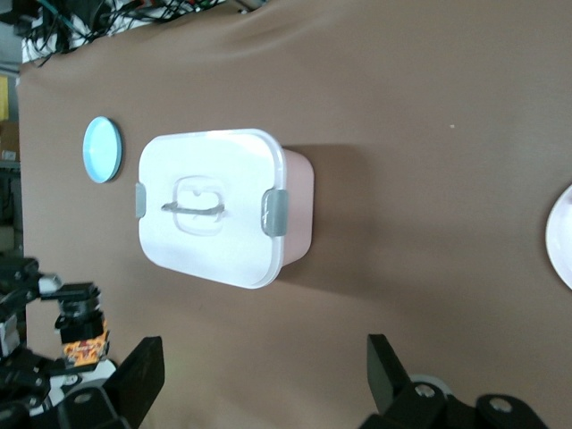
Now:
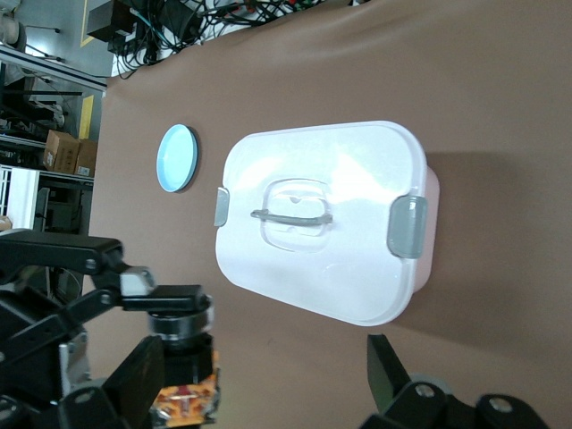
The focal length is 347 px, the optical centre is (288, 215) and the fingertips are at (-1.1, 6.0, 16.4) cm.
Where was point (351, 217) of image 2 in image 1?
[237, 206]
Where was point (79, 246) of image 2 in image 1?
[7, 265]
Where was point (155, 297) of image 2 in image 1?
[62, 291]
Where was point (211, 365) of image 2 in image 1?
[102, 328]
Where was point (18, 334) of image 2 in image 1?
out of view
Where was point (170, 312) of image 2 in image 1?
[73, 299]
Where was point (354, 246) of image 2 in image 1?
[240, 229]
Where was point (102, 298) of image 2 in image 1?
[26, 296]
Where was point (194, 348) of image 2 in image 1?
[89, 319]
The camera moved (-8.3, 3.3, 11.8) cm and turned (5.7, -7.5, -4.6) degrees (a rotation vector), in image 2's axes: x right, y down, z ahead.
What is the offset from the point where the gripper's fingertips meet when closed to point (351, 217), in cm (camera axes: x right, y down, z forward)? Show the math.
Same point in image 1: (237, 206)
Lens distortion: small
Corrected for the turn = (237, 206) rotated by (-5.7, 7.5, 4.6) degrees = (282, 238)
Disparity in x = 282 − 351 = -69 px
Pixels from centre = 282 − 288 = -6 px
Depth = (focal length × move right − pixels from centre × move ahead) ÷ disparity = (347 × (-8.3) − (-6) × 11.8) ÷ (-69) = (-2880.1 − (-70.8)) ÷ (-69) = -2809.3 ÷ (-69) = 40.7 cm
Right of the camera = (x − centre x) × depth ÷ focal length = (351 − 288) × 40.7 ÷ 347 = 7.4 cm
Down from the camera = (y − centre y) × depth ÷ focal length = (217 − 215) × 40.7 ÷ 347 = 0.2 cm
From the fingertips = (right, down, depth) − fingertips = (7.4, 0.2, 40.7) − (-1.1, 6.0, 16.4) = (8.5, -5.8, 24.3) cm
If I closed now, would that point be between the fingertips? no
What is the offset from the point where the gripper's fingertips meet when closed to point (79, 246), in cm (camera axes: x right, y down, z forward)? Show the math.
Same point in image 1: (7, 265)
Lens distortion: small
Corrected for the turn = (7, 265) rotated by (-5.7, 7.5, 4.6) degrees = (68, 275)
Disparity in y = 275 − 246 = 29 px
Pixels from centre = 275 − 215 = 60 px
Depth = (focal length × move down − pixels from centre × move ahead) ÷ disparity = (347 × 3.3 − 60 × 11.8) ÷ 29 = (1145.1 − 708) ÷ 29 = 437.1 ÷ 29 = 15.1 cm
Right of the camera ≈ -9.2 cm
Down from the camera ≈ 1.3 cm
From the fingertips = (right, down, depth) − fingertips = (-9.2, 1.3, 15.1) − (-1.1, 6.0, 16.4) = (-8.1, -4.7, -1.3) cm
If I closed now, would that point be between the fingertips? no
